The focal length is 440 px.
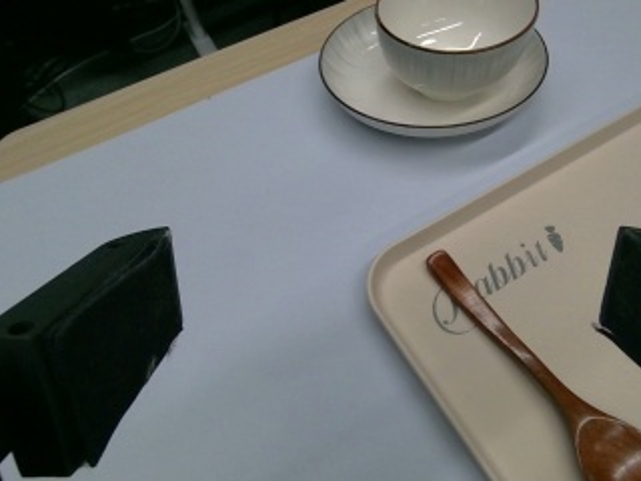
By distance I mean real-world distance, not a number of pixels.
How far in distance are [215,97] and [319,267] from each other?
0.698ft

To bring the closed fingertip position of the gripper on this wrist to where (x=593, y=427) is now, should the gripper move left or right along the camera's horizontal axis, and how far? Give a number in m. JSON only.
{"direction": "right", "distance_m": 0.109}

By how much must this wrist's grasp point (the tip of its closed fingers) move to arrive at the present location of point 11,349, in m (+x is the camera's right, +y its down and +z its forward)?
(-0.060, 0.007, -0.052)

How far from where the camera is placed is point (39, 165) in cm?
41.7

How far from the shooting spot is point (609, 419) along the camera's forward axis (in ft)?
0.634

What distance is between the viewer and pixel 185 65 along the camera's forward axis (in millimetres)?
480

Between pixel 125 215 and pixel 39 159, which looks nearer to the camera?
pixel 125 215

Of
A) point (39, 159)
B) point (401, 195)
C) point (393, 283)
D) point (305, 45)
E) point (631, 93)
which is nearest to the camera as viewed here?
point (393, 283)

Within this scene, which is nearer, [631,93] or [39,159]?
[631,93]

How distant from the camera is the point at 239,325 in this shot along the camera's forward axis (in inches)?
10.61

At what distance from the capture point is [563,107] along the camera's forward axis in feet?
1.087

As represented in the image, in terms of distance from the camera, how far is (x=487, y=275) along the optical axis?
25.7 cm

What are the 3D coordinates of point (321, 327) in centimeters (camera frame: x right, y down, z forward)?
(0.1, 5.2, 26.0)

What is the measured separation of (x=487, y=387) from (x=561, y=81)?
273 mm

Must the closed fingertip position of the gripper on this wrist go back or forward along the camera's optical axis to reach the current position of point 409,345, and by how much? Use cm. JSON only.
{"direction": "forward", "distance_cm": 12.9}

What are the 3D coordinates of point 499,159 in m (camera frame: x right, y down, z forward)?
(0.133, -0.060, 0.311)

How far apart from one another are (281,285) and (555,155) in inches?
8.14

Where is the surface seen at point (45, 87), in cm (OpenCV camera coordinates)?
(-99.8, -55.9, 167.5)

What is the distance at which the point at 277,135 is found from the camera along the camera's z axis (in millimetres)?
362

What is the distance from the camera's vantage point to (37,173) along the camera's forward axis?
381 millimetres

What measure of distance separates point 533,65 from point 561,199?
118 millimetres

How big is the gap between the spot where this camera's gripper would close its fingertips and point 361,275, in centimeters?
16.4

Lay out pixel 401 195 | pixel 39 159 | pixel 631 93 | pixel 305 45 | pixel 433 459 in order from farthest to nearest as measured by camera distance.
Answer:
pixel 305 45
pixel 39 159
pixel 631 93
pixel 401 195
pixel 433 459

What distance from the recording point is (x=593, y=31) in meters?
0.379

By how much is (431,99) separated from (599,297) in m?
0.198

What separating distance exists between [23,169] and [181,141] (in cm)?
15.9
